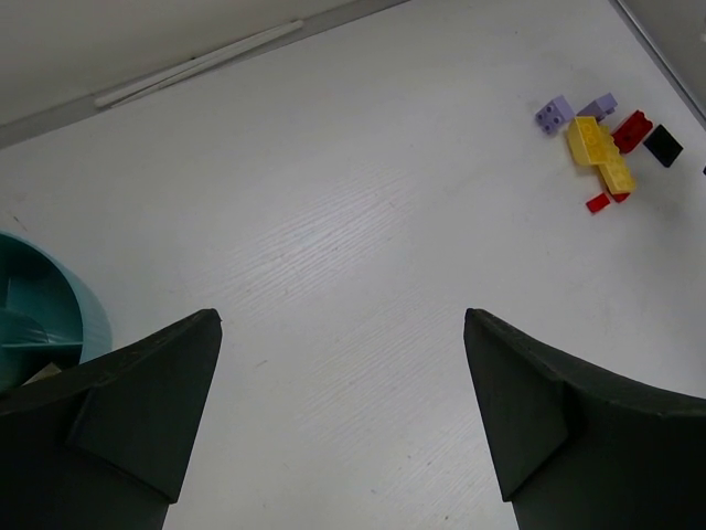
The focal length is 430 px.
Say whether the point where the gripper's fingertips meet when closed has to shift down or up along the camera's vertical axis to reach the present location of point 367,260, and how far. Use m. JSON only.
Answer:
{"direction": "up", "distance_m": 0.027}

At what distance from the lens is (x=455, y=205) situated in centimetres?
46.9

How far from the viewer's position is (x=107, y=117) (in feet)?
1.289

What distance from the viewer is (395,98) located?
1.591ft

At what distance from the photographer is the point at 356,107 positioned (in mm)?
468

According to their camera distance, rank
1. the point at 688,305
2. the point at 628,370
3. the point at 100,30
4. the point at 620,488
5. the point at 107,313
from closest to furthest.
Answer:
the point at 620,488 < the point at 107,313 < the point at 100,30 < the point at 628,370 < the point at 688,305

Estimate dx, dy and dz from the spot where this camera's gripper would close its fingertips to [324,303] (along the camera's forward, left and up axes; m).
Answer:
(0.254, 0.023, -0.013)

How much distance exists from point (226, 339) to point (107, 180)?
17.7 centimetres

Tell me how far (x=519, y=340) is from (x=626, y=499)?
47 millimetres

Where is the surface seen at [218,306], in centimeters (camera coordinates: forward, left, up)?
(37.8, 12.0, -3.1)

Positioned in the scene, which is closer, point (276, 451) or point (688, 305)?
point (276, 451)

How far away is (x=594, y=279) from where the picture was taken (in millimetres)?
496

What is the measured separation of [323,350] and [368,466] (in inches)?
4.27

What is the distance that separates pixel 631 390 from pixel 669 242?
23.06 inches

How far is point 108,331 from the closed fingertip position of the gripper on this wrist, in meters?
0.253

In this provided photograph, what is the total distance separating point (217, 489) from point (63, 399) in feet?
1.032

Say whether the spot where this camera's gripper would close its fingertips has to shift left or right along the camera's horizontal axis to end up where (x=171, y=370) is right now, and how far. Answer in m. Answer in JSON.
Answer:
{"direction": "left", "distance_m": 0.042}

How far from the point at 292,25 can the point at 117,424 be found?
503 millimetres

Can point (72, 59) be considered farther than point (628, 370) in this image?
No

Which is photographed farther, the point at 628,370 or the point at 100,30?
the point at 628,370

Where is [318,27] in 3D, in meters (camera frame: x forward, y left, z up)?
(0.491, 0.044, 0.280)

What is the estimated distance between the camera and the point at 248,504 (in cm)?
34.5

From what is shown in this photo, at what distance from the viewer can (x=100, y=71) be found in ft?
1.338

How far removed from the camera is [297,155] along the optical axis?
1.428ft

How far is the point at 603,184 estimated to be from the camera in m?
0.538

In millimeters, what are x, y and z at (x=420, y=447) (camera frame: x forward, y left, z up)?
(394, -59, -161)

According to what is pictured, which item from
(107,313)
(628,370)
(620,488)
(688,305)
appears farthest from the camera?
(688,305)
